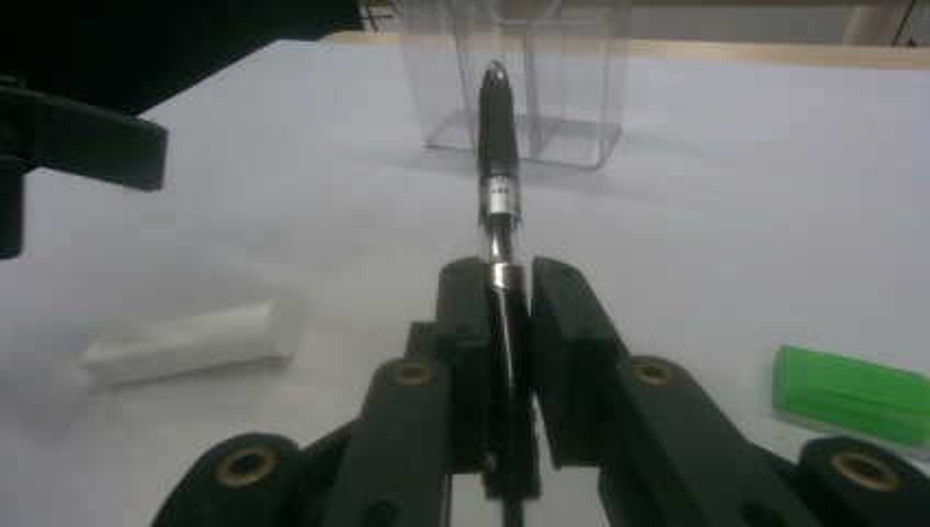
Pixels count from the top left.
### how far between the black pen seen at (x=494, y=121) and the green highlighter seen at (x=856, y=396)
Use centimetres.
14.6

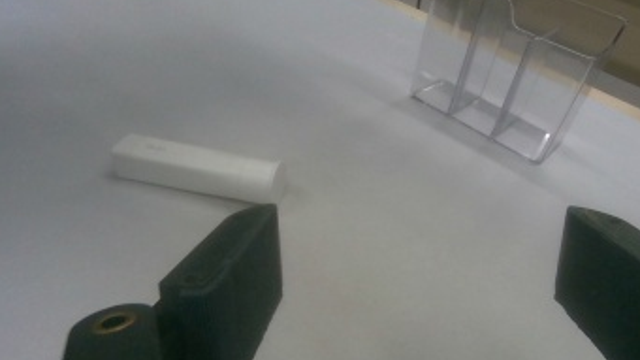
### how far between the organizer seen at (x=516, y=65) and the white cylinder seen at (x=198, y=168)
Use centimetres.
22.0

